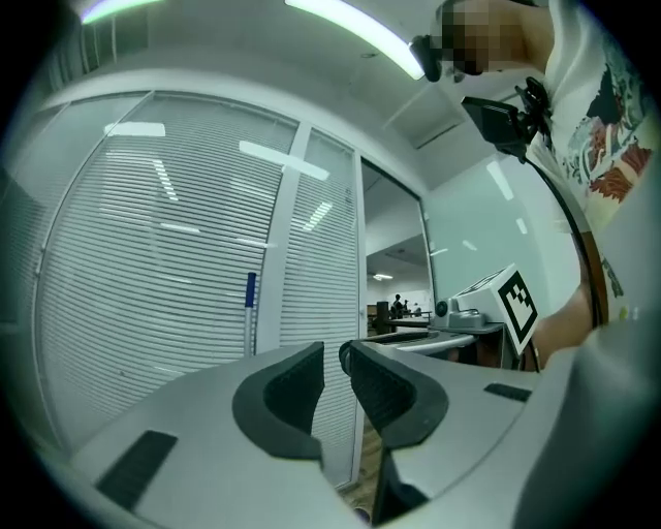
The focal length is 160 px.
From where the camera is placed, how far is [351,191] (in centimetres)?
97.3

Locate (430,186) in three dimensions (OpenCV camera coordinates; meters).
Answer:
(1.338, -1.100, 1.865)

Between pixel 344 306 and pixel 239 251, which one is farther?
pixel 344 306

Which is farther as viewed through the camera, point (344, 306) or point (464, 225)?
point (464, 225)

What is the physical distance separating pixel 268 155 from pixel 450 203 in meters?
1.598

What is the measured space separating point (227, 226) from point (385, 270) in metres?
3.151

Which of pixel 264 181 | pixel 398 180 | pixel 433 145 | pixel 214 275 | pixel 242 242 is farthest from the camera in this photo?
pixel 433 145

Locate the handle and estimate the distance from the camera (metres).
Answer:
[248, 311], 0.482 metres

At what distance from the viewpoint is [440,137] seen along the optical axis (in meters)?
1.758

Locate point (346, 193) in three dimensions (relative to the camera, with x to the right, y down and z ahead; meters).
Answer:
(0.071, -0.451, 0.941)

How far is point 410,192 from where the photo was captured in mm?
1501

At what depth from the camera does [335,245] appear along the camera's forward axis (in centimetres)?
80.6

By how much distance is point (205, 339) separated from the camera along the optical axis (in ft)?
1.390

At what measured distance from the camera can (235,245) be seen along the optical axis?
55.9 centimetres

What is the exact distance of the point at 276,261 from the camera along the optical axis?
2.046ft

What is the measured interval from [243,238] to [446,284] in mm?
1570

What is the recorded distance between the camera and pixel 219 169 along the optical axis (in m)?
0.566

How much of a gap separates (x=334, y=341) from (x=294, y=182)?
829 millimetres
